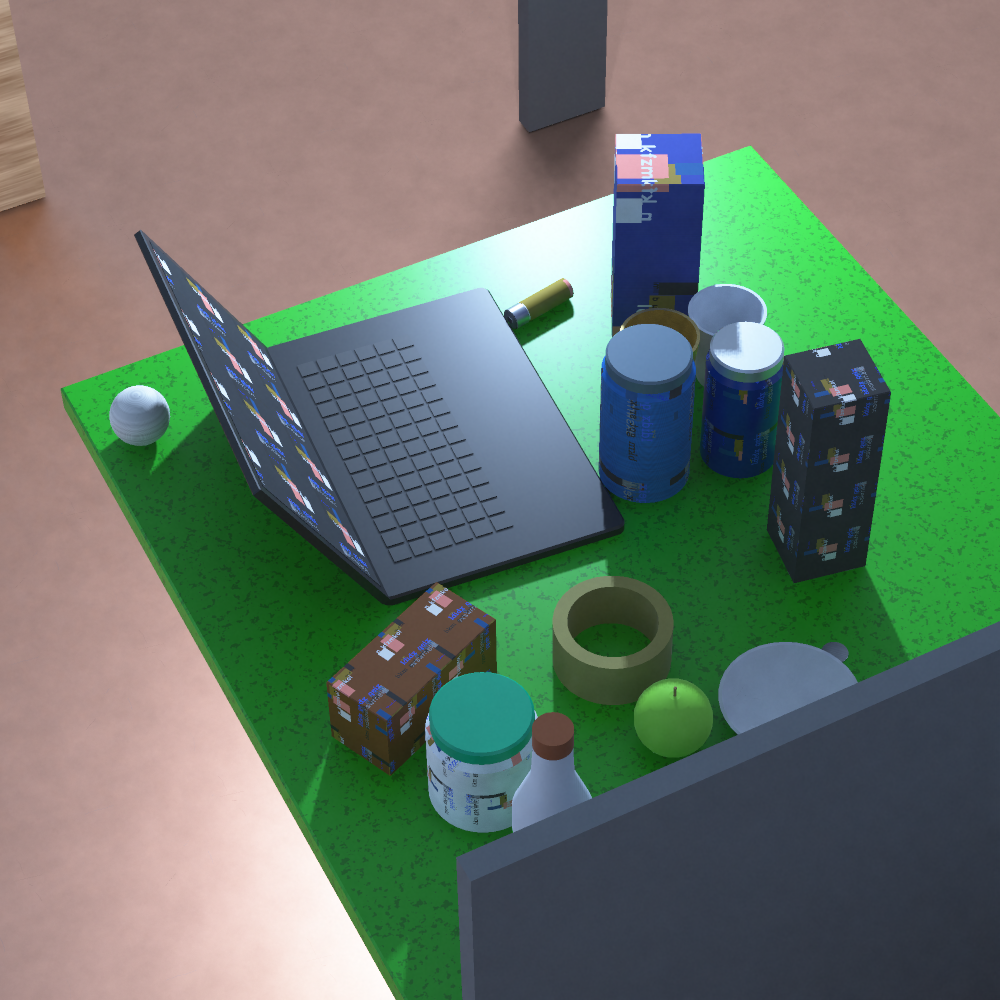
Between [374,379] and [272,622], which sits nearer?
[272,622]

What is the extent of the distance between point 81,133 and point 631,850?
7.997 feet

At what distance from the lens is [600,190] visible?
3.675m

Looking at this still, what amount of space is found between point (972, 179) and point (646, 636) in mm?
1776

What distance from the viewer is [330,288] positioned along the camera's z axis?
3.538m

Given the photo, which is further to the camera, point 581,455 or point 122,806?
point 122,806

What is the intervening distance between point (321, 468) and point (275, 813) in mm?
823

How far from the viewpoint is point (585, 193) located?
12.044ft

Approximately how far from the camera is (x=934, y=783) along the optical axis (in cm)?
172.0

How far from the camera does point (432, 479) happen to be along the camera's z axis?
2.218m

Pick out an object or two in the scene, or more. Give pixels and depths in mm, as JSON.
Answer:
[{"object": "battery", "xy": [539, 303], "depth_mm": 2363}, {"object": "box", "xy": [656, 223], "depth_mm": 2234}]

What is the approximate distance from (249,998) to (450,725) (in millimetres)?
951

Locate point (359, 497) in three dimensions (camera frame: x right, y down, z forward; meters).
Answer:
(-0.125, -0.002, 2.206)

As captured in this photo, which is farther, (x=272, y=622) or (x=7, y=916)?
(x=7, y=916)

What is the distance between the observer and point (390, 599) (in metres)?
2.128

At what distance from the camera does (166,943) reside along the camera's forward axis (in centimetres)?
280.6

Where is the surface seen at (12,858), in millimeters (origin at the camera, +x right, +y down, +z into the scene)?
(-566, 416, 2886)

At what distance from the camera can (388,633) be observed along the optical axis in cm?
202.1
